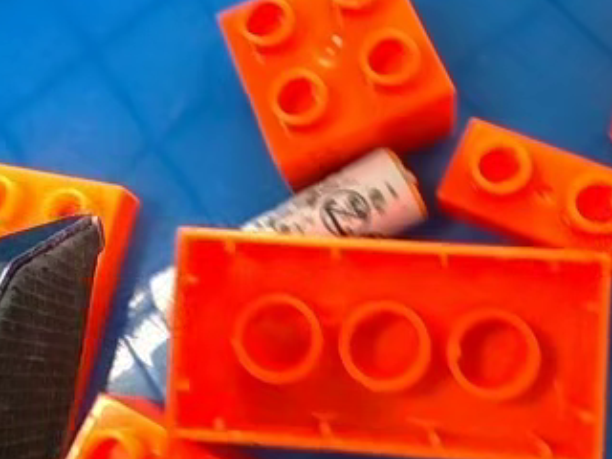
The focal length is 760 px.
the point at (423,431) depth from viewpoint ... 109 millimetres
the point at (609,173) depth estimate ... 123 millimetres
depth of the long orange brick at pixel (389,349) ... 111 millimetres
the point at (356,412) z distance from camera ... 111 millimetres
the point at (396,352) distance from lens ... 111 millimetres
camera depth of the point at (121,421) ... 120 millimetres
straight-line distance the point at (396,352) to the point at (287,117) ... 45 millimetres
